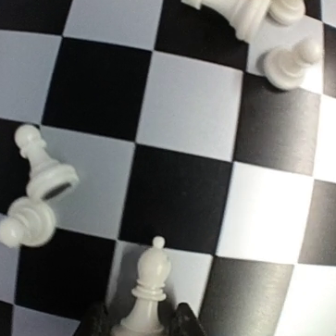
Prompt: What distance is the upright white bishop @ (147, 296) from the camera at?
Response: About 8.6 cm

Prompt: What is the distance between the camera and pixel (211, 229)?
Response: About 10.1 cm

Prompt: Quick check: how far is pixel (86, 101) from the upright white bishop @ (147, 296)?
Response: About 6.3 cm

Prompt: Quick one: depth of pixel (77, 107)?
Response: About 9.6 cm

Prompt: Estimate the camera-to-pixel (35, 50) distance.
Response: About 9.4 cm

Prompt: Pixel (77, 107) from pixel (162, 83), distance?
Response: About 2.9 cm

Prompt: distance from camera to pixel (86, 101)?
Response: About 9.6 cm

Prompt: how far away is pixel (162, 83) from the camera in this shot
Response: About 9.9 cm

